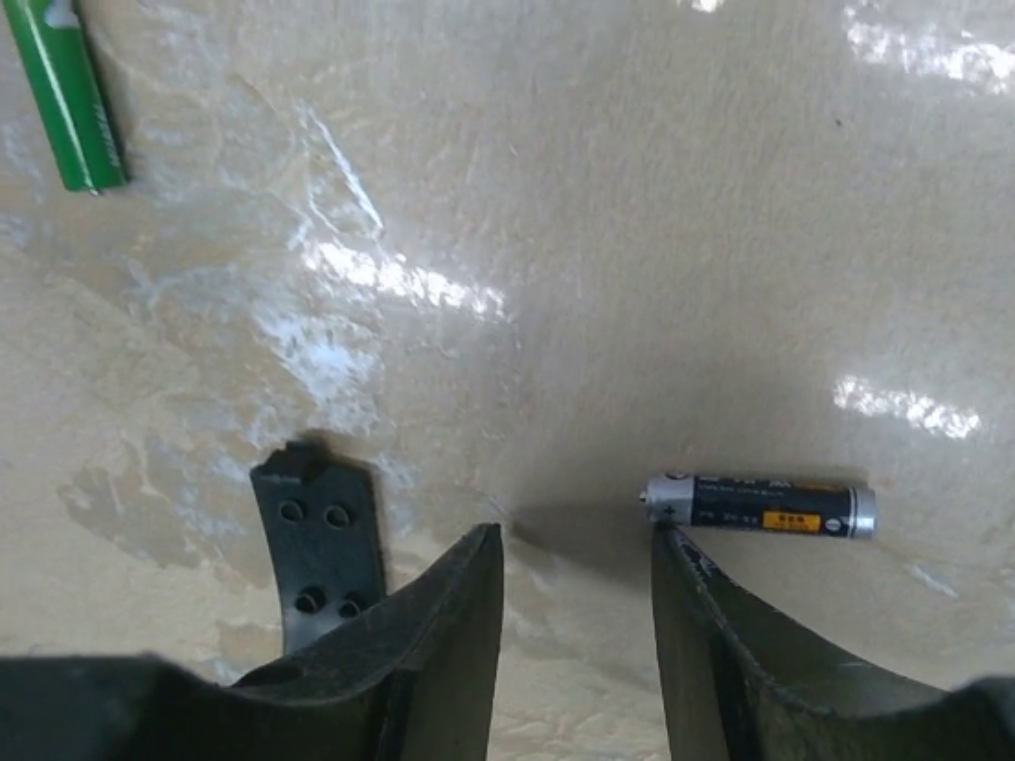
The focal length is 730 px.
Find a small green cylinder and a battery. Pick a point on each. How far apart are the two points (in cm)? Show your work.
Small green cylinder: at (46, 28), depth ≈ 12.1 cm
Battery: at (692, 500), depth ≈ 13.9 cm
Gap across the image ≈ 13.8 cm
Depth gap = 13.9 − 12.1 = 1.8 cm
Distance = √(gap across the image² + depth gap²) = √(13.8² + 1.8²) = 13.9 cm
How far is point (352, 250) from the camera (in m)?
0.136
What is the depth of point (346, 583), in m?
0.171
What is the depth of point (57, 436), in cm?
17.1
